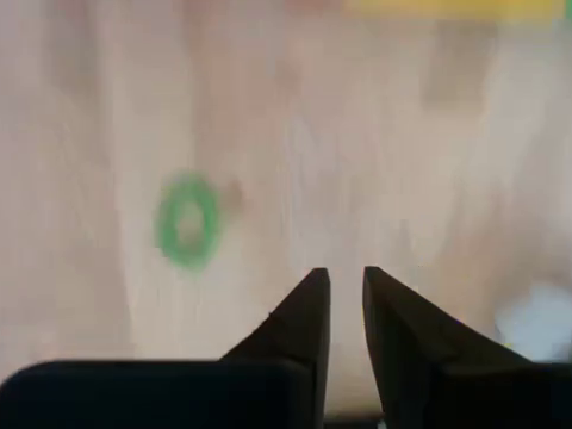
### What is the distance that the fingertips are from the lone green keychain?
16.3 centimetres

